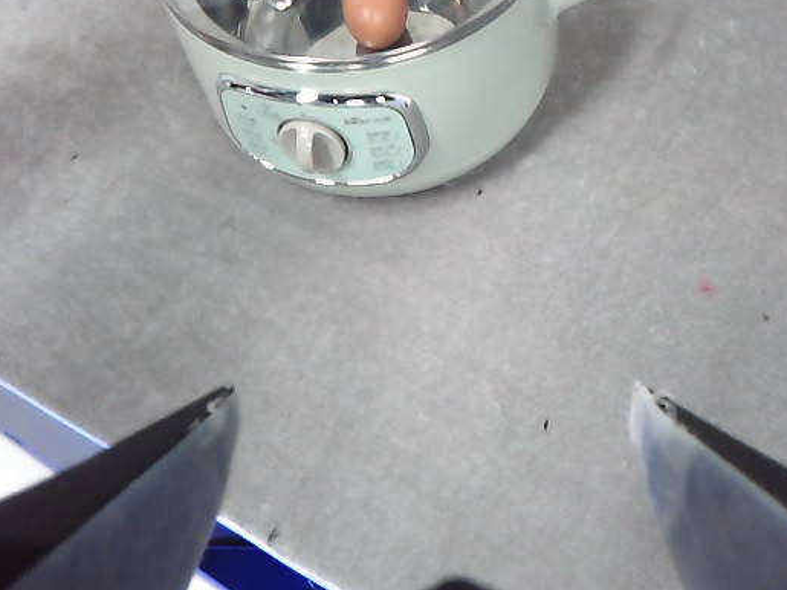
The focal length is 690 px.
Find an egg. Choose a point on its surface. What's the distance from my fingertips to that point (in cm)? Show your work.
Where the fingertips would meet: at (448, 404), depth ~ 13.4 cm
Egg: at (378, 2), depth ~ 43.6 cm
Ahead = object depth - fingertip depth = 43.6 - 13.4 = 30.2 cm
Right of the fingertips ~ -4.5 cm
Down from the fingertips ~ -19.6 cm
Distance = sqrt(ahead**2 + right**2 + down**2) = sqrt(30.2**2 + (-4.5)**2 + (-19.6)**2) = 36.3 cm
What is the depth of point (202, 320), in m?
0.440
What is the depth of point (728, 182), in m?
0.459
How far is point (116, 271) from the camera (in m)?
0.461
